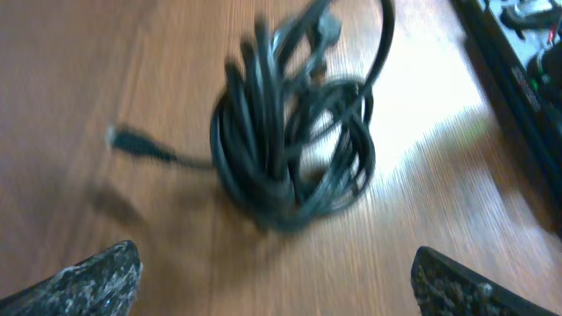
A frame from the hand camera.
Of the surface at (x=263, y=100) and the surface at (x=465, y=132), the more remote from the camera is the surface at (x=465, y=132).
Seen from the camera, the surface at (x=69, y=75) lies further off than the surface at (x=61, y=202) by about 4.7 cm.
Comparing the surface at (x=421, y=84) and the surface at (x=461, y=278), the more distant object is the surface at (x=421, y=84).
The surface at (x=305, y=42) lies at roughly 27.0 cm from the camera.
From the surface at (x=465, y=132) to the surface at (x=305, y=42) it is 16.2 cm.
